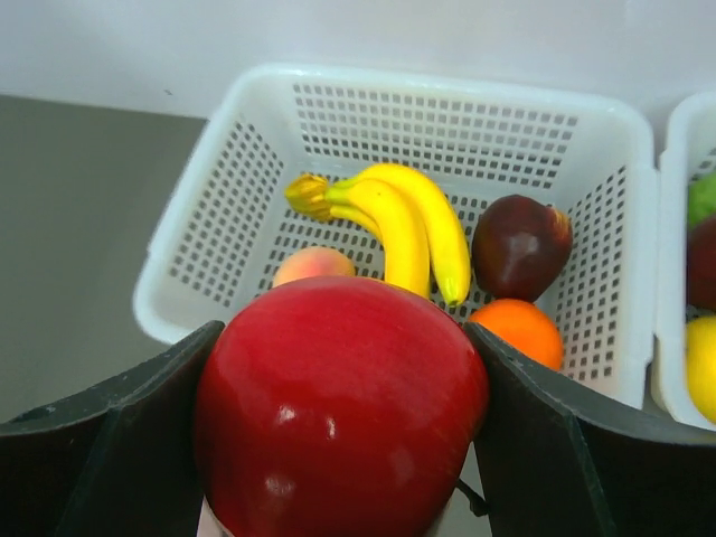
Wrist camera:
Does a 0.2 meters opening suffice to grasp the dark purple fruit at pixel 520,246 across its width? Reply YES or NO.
YES

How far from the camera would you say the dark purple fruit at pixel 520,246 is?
33.2 centimeters

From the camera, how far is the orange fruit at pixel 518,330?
31.5 centimeters

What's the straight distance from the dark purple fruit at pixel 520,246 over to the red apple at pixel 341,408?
28.1 centimeters

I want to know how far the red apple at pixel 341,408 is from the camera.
8.7 centimeters

